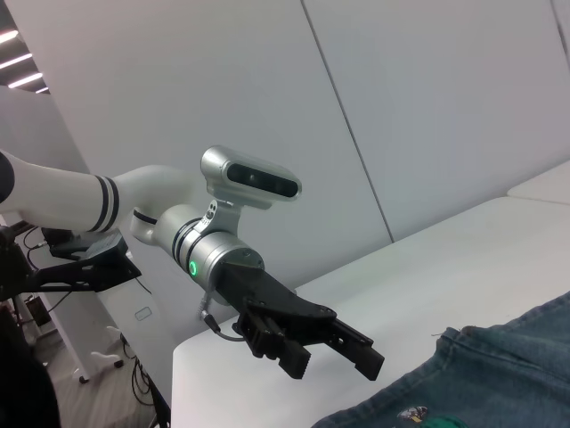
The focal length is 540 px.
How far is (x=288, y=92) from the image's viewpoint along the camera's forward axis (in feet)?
2.79

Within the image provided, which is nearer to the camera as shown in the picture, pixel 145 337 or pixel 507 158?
pixel 507 158

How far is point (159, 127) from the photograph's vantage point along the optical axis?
81.6 cm

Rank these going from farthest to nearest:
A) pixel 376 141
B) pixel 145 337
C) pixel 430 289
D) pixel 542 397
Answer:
pixel 145 337 → pixel 376 141 → pixel 430 289 → pixel 542 397

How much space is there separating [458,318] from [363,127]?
16.01 inches

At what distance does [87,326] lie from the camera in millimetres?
2647

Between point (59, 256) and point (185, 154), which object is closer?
point (185, 154)

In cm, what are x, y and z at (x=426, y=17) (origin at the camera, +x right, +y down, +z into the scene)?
(21.8, -32.0, 87.9)

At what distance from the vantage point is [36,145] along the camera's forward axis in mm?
2337

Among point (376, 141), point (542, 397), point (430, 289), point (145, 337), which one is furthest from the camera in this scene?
point (145, 337)

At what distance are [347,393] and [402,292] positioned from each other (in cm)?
21.2

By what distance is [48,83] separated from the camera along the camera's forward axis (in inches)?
30.55

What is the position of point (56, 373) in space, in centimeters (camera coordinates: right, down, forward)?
(-121.4, 81.7, 282.1)

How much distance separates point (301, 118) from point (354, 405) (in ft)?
1.62

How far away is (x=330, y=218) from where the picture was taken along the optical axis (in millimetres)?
896

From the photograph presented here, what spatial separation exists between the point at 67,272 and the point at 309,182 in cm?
99.6

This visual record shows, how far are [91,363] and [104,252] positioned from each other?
4.097ft

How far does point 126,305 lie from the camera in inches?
61.25

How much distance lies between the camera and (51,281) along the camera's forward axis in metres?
1.59

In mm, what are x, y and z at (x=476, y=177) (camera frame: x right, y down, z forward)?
(321, -65, 937)

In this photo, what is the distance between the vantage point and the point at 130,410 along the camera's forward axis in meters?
2.00

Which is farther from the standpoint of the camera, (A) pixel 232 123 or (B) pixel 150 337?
(B) pixel 150 337

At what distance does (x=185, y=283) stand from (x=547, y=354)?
57.7 cm
